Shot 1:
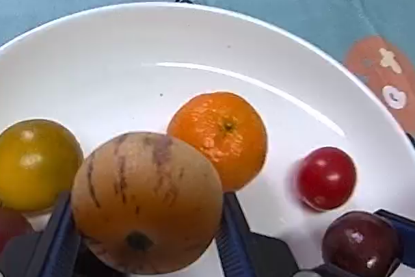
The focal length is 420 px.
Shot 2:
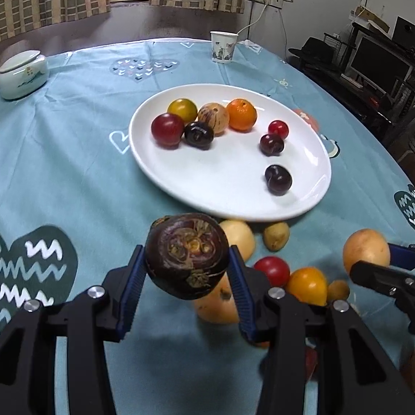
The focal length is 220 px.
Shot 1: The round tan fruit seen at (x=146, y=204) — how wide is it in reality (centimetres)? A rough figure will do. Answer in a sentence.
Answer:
The width across the round tan fruit seen at (x=146, y=204) works out to 4 cm.
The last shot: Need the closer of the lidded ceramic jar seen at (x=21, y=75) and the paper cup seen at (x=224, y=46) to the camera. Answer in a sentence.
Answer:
Looking at the lidded ceramic jar seen at (x=21, y=75) and the paper cup seen at (x=224, y=46), the camera sits closer to the lidded ceramic jar.
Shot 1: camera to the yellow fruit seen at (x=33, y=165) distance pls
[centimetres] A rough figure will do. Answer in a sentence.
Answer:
The z-distance from the camera to the yellow fruit seen at (x=33, y=165) is 16 cm.
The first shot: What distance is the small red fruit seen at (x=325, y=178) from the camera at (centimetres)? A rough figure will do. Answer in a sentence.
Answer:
The distance between the camera and the small red fruit seen at (x=325, y=178) comes out to 18 cm.
